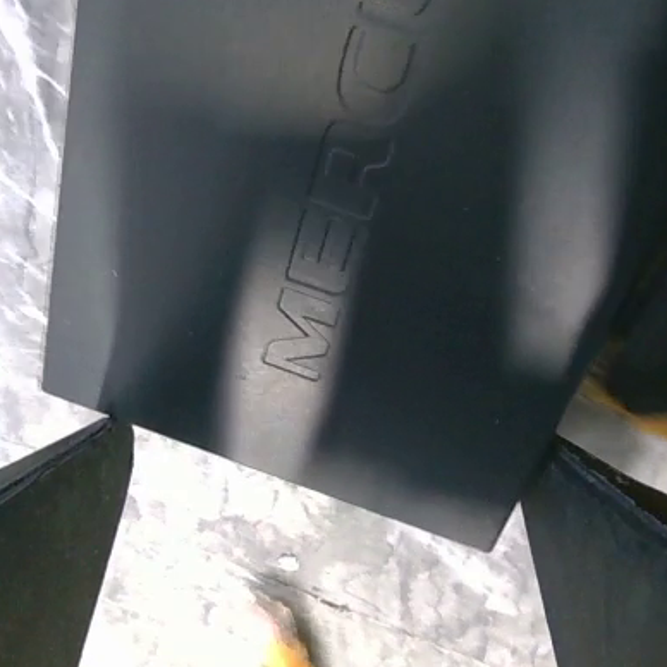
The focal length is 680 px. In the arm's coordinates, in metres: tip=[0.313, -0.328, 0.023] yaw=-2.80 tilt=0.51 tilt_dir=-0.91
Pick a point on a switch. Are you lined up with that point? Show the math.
Switch: at (318, 146)
Spot straight below the gripper: (323, 436)
Offset right in the picture ~ 0.003 m
Offset up in the picture ~ 0.064 m
Picture right, in the arm's axes = (cos(yaw), sin(yaw)) = (cos(-2.80), sin(-2.80)) = (-0.942, -0.335)
Picture up, in the arm's axes = (-sin(yaw), cos(yaw)) = (0.335, -0.942)
Move = offset right * picture right + offset up * picture up = 0.003 * (-0.942, -0.335) + 0.064 * (0.335, -0.942) = (0.019, -0.061) m
New position = tip + move = (0.313, -0.328) + (0.019, -0.061) = (0.332, -0.389) m
Distance to move = sqrt(0.019**2 + (-0.061)**2) = 0.064 m
Lined up (within 0.02 m)? 0.064 >= 0.02, so no
